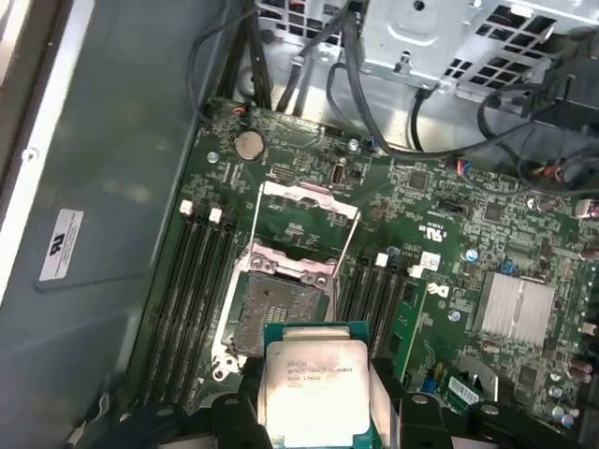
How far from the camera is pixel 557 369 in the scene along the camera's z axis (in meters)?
0.26

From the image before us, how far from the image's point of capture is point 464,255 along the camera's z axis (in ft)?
0.86

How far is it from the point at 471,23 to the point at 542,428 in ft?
0.70

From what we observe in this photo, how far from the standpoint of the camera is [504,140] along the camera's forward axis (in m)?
0.27

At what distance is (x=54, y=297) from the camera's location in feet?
0.52

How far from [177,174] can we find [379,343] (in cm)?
18.3

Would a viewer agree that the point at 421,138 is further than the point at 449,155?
Yes

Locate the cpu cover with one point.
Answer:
[308, 196]

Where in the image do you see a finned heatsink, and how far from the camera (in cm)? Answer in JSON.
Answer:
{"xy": [510, 310], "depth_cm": 24.9}

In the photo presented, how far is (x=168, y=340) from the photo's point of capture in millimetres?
257

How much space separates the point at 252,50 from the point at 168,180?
4.61 inches

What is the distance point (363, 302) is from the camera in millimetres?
258

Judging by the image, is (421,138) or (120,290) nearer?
(120,290)

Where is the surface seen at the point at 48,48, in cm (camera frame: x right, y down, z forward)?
(-7.9, -5.7, 11.7)

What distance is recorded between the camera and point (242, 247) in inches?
10.33

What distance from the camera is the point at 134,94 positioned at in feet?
0.58

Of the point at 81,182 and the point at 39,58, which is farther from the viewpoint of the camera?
the point at 81,182

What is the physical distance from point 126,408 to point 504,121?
347mm

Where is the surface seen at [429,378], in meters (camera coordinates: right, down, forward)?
(0.091, 0.103, 0.255)
